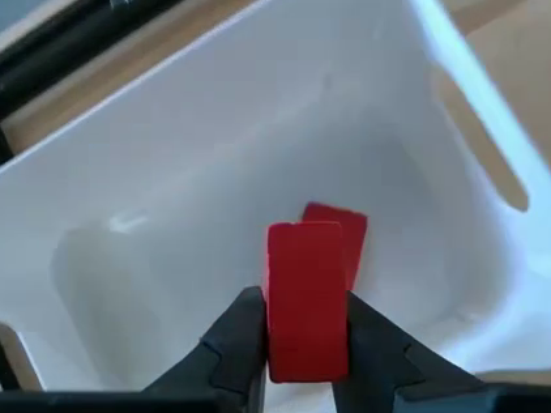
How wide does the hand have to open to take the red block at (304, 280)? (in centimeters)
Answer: 1.5 centimetres
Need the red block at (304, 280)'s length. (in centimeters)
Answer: 3.0 centimetres
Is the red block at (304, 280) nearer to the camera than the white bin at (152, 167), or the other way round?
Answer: The red block
